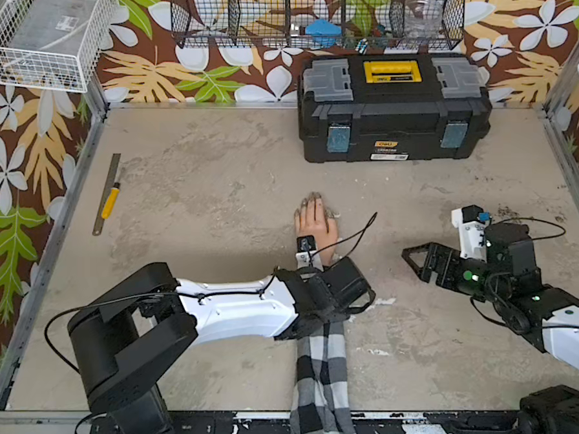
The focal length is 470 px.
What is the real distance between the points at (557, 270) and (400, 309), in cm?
33.8
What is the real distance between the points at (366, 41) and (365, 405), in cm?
67.0
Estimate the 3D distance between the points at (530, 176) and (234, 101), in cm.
76.1
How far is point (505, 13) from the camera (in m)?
1.06
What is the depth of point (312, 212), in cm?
100.0
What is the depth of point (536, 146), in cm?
116.8
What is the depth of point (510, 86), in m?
1.23
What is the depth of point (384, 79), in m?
1.03
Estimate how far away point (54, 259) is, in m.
0.99
